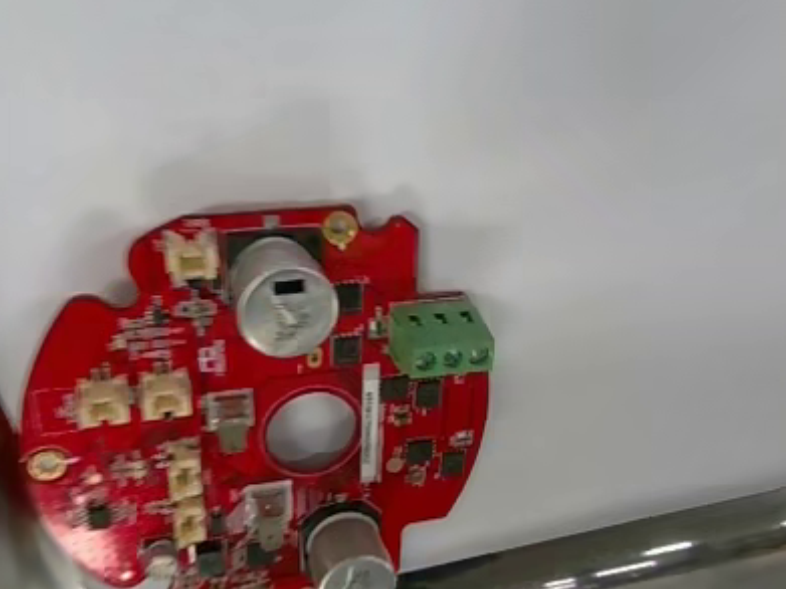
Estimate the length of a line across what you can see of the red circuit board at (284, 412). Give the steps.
Real size ≈ 9.0 cm
Edge pixels: (32, 369), (479, 447)
Apparent size = √((479 - 32)² + (447 - 369)²) = 454 px
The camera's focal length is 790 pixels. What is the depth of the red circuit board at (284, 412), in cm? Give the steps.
Distance = focal length × real size / apparent size = 790 × 9.0 / 454 = 15.7 cm
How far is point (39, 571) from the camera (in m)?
0.164
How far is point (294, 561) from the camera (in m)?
0.169
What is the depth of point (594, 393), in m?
0.168
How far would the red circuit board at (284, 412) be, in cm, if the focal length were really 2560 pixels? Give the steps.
Distance = focal length × real size / apparent size = 2560 × 9.0 / 454 = 50.7 cm
